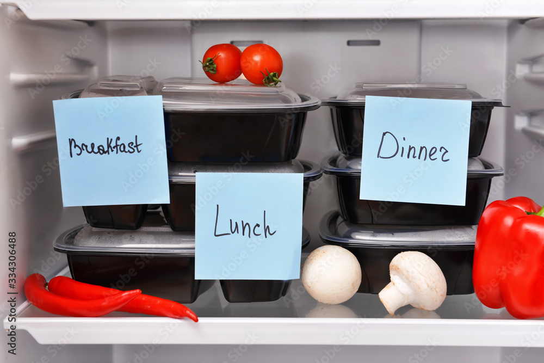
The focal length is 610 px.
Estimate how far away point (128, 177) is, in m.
0.439
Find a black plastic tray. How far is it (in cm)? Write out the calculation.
Position in the image: (407, 209)
Edge pixels: (338, 201), (487, 201)
Apparent span = 487 - 338 = 149 px
Real span ≈ 11.4 cm
Depth = focal length * real span / apparent span = 610 * 11.4 / 149 = 46.7 cm
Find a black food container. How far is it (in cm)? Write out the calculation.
Position in the image: (356, 111)
Edge pixels: (331, 112), (501, 104)
Apparent span = sqrt((501 - 331)^2 + (112 - 104)^2) = 170 px
Real span ≈ 13.1 cm
Depth = focal length * real span / apparent span = 610 * 13.1 / 170 = 47.0 cm
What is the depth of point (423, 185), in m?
0.446
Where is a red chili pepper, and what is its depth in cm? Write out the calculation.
Position in the image: (130, 306)
Edge pixels: (49, 282), (197, 317)
Apparent span = sqrt((197 - 49)^2 + (317 - 282)^2) = 152 px
Real span ≈ 10.8 cm
Depth = focal length * real span / apparent span = 610 * 10.8 / 152 = 43.3 cm
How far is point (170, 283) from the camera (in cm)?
45.7
